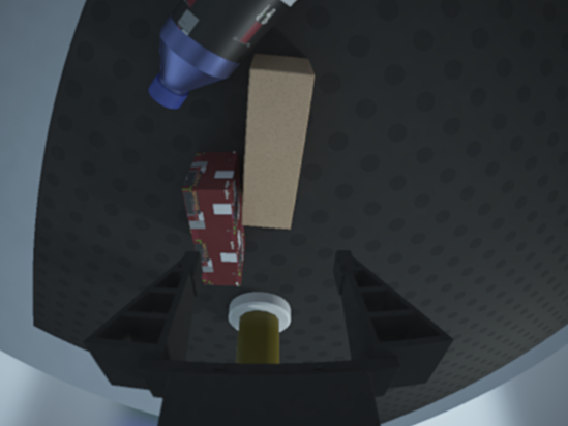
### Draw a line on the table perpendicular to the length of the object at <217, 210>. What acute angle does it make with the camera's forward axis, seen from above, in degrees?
89

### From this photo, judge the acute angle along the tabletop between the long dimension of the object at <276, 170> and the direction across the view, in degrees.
83

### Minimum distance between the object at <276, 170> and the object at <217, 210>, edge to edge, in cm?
0.5

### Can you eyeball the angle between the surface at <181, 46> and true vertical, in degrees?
74

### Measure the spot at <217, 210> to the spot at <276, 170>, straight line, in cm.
6.1

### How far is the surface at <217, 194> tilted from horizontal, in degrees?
3

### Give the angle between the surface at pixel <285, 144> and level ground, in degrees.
0

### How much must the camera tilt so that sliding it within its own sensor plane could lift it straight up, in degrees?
51

